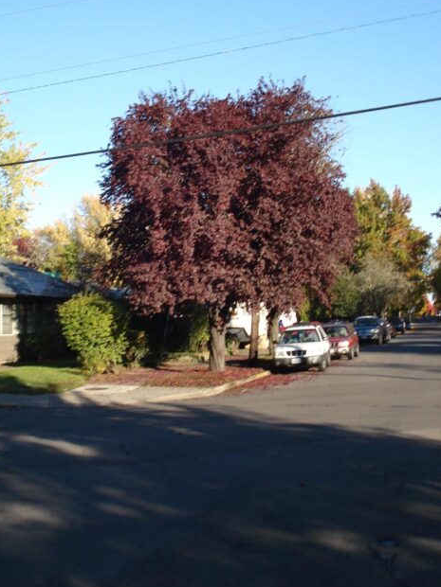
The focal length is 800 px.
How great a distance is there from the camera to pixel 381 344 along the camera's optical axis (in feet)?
165

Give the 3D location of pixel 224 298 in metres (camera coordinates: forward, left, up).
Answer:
(23.52, -0.11, -0.15)

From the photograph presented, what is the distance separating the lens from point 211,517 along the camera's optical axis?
7.84 m

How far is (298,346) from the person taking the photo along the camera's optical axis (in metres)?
27.3

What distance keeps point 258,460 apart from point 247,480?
4.12ft

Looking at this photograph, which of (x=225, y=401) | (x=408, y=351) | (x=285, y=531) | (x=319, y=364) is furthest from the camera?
(x=408, y=351)

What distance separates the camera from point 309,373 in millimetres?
26944

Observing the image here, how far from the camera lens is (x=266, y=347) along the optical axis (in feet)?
153

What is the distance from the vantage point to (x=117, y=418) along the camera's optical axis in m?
16.0

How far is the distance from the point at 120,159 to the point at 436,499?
17.2m

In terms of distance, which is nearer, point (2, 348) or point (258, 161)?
point (258, 161)

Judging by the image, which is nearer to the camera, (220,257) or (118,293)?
(220,257)

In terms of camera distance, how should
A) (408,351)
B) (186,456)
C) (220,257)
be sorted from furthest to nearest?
(408,351)
(220,257)
(186,456)

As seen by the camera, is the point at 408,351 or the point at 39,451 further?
the point at 408,351

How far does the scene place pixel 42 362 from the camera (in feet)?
105

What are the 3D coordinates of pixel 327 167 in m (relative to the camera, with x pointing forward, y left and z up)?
(26.46, -3.56, 4.21)

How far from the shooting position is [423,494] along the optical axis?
28.4 ft

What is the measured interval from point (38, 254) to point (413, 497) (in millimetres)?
60745

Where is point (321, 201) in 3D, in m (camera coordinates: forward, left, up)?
(24.53, -3.12, 2.84)

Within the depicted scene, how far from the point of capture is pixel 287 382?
23.9 m

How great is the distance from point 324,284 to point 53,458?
17191mm

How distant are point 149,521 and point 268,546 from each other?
1381mm

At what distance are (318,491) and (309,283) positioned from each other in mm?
16638
